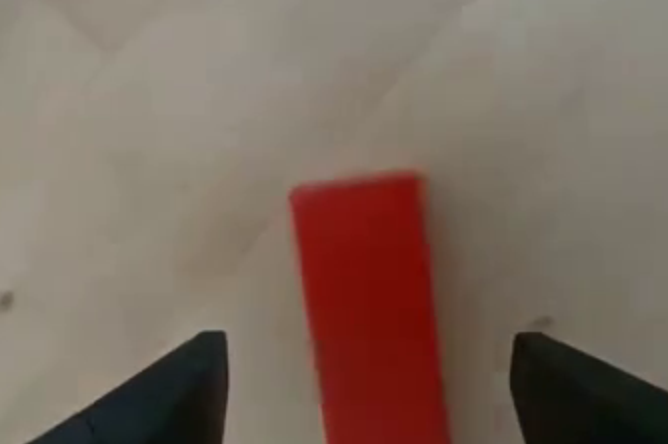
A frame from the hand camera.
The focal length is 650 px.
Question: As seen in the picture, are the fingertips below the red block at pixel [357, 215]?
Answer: yes

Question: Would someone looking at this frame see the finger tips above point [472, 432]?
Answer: yes

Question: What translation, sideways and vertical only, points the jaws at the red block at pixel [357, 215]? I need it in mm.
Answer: 1 millimetre to the left / 23 millimetres up

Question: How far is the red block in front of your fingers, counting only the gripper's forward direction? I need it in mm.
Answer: approx. 16 millimetres

